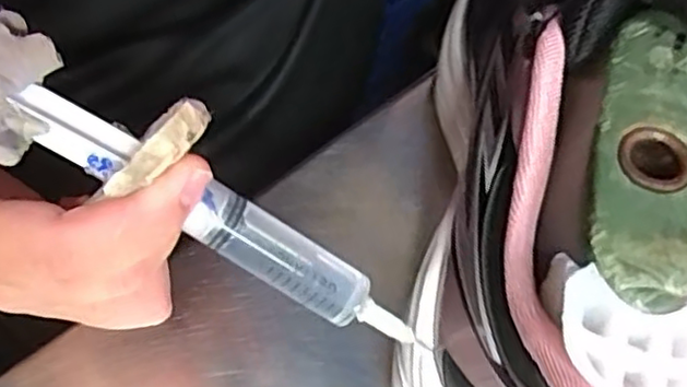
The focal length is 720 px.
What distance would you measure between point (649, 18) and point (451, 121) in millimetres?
107

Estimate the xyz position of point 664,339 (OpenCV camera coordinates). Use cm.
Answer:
(6.2, 2.9, 15.8)

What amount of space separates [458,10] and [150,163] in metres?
0.183

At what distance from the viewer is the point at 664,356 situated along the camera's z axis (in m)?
0.157

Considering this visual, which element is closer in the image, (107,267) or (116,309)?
(107,267)

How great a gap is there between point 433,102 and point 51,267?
7.30 inches

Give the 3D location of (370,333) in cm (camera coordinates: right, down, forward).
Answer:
(0.8, 4.9, 25.9)

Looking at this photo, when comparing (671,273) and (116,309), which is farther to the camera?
(116,309)

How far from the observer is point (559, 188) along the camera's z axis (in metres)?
0.197

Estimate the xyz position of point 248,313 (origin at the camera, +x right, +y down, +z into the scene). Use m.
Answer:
(-0.035, 0.043, 0.259)

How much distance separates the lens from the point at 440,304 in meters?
0.222

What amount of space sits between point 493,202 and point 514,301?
0.104 feet

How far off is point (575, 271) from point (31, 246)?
0.126 meters

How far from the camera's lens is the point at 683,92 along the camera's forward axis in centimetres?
18.3

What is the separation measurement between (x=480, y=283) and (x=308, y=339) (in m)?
0.080

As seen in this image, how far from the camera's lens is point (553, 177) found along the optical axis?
19.8 centimetres

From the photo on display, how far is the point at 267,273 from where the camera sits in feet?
0.653

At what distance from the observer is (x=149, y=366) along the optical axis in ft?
0.826

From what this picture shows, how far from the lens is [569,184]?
19.6cm

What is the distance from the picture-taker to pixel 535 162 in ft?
0.640
